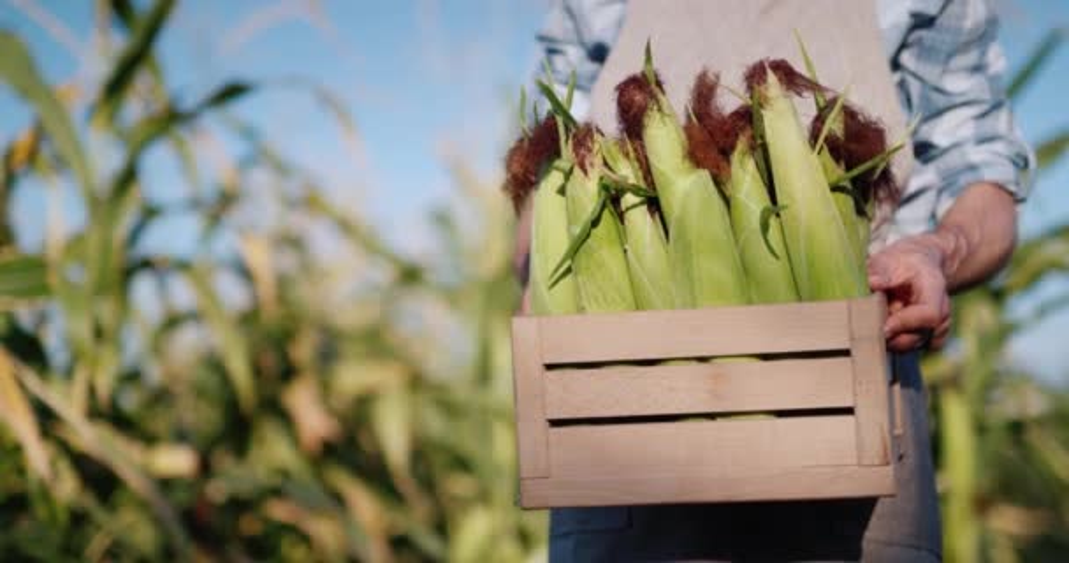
> Width of the corn cob near (684, 201) greater than 0.07 metres?
no
> Report the point-to-point distance between the wooden crate near (670, 405) and the corn cob near (684, 201). [m]
Somewhere around 0.19 metres.
> How much length does the wooden crate slat near (711, 488) have (m)?
Maybe 0.33 metres.
